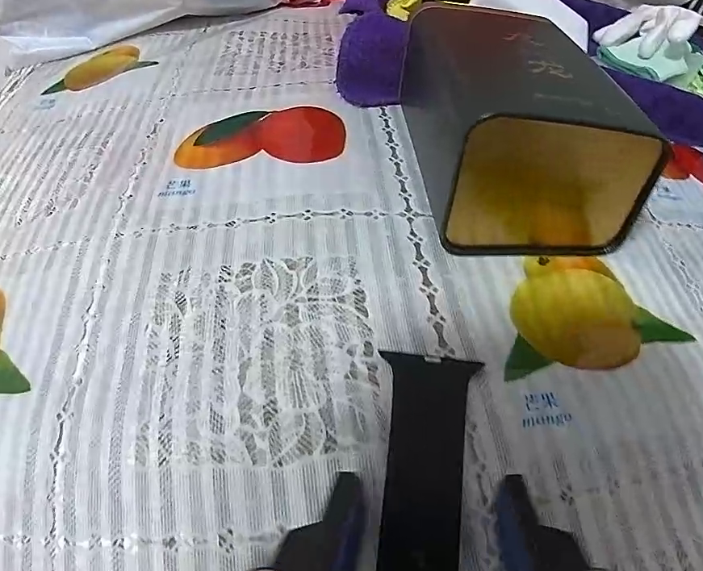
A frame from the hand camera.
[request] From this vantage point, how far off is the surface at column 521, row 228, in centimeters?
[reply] That's 17.7 centimeters.
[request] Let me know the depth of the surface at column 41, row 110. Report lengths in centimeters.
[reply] 27.5 centimeters from the camera.
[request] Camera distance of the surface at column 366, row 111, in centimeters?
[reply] Its depth is about 25.5 centimeters.
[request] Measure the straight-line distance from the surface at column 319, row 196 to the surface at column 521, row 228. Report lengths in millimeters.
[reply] 83 millimeters or so.
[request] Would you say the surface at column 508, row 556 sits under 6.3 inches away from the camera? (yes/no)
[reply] Yes.
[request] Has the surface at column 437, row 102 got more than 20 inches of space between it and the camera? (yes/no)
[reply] No.
